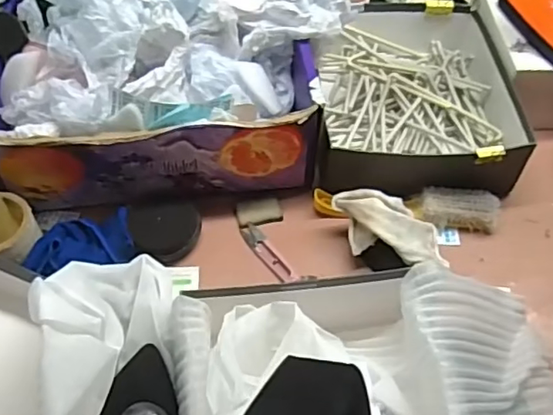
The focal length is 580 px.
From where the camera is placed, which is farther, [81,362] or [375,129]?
[375,129]

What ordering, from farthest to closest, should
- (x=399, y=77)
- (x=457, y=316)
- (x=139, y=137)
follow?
(x=399, y=77), (x=139, y=137), (x=457, y=316)

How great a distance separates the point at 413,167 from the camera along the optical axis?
0.74 meters

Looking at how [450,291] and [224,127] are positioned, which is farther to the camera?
[224,127]

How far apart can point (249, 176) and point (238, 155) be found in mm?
45

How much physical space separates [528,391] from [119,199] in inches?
20.32

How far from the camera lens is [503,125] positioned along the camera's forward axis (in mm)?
803

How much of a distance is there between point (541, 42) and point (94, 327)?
0.68 meters

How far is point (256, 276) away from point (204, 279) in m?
0.06

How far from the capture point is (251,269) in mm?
702

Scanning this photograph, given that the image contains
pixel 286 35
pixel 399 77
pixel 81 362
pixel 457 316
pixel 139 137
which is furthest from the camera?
pixel 399 77

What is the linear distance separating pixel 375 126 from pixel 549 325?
1.093ft

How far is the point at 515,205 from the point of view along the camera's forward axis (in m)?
0.78

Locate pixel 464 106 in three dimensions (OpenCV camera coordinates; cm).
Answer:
(27.4, -14.8, 85.4)

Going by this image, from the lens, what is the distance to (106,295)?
0.55 metres

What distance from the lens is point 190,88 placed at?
0.72 m

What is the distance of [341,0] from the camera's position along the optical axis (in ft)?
2.45

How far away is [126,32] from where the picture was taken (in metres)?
0.68

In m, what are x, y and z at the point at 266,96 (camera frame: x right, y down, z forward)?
(-0.013, -0.141, 0.730)

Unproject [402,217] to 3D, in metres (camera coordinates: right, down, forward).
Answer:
(0.150, 0.012, 0.697)

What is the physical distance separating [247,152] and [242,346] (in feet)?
0.83

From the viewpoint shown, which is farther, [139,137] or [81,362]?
[139,137]

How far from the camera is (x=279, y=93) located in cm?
78.9
